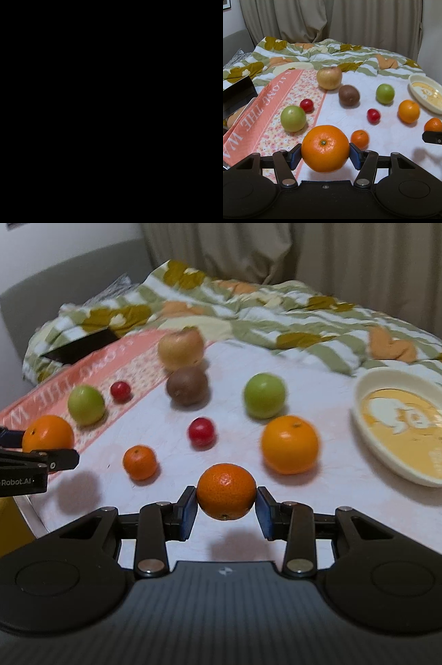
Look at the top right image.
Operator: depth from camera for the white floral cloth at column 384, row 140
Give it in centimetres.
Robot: I'd estimate 24.0 cm.
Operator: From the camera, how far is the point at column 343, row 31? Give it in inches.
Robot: Looks like 50.6 in.
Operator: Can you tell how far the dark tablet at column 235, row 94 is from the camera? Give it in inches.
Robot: It's 25.2 in away.
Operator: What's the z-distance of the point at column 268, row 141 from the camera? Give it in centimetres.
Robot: I'd estimate 23.5 cm.
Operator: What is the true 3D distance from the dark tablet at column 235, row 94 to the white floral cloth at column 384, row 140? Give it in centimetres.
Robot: About 86.1 cm, straight-line.
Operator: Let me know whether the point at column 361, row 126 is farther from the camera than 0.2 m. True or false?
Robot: true
